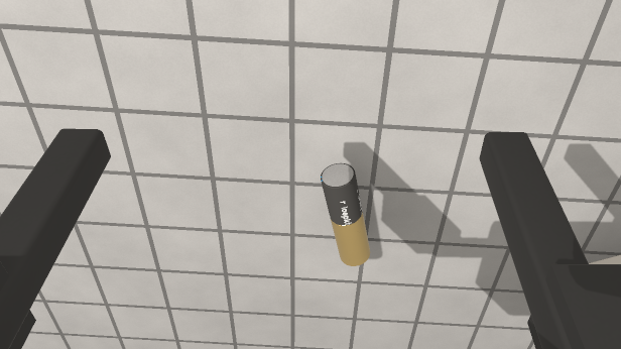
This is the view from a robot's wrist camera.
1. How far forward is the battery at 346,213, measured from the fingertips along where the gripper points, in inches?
3.2 in ahead.
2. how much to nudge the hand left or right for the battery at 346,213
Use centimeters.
From here, 1.5 cm to the right.
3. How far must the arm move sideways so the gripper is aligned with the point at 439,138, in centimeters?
Roughly 6.2 cm to the right.
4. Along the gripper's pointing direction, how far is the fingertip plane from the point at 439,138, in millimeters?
99 mm.
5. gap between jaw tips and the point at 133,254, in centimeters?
Distance is 24.1 cm.
